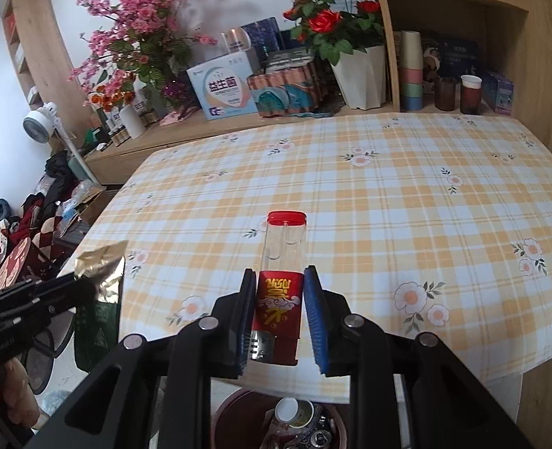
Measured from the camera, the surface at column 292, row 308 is 11.5cm away.
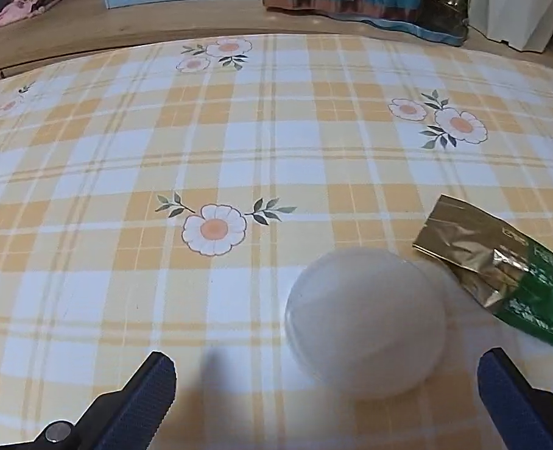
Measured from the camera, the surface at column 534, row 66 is 30.5cm away.
